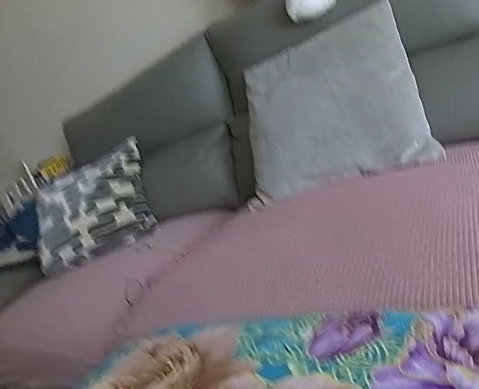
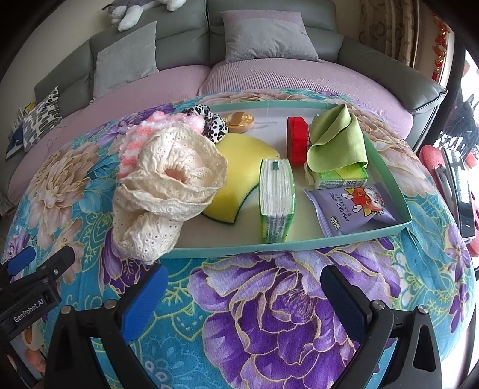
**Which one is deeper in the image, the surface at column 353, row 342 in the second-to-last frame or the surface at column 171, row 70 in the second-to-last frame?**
the surface at column 171, row 70 in the second-to-last frame

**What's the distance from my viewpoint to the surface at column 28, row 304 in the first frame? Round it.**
about 113 cm

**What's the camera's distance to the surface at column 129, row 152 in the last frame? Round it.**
about 16 cm

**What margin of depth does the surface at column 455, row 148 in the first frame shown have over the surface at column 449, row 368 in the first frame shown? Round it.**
about 49 cm

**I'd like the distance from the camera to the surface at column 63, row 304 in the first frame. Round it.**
about 97 cm

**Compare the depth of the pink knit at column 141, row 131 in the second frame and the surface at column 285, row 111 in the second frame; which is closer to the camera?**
the pink knit at column 141, row 131 in the second frame

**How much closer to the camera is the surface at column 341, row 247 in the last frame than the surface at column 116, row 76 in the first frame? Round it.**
152 cm

